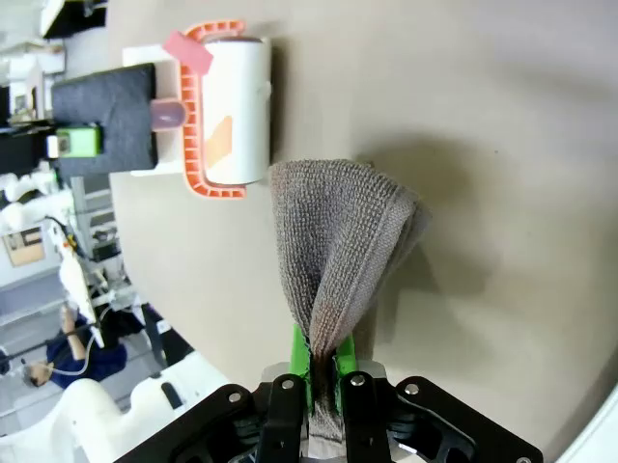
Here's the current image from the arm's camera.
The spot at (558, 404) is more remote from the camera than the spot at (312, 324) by 0.04 m.
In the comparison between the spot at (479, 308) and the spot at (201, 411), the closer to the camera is the spot at (201, 411).
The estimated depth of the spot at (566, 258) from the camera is 0.15 m.
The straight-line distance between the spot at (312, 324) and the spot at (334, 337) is 0.01 m.
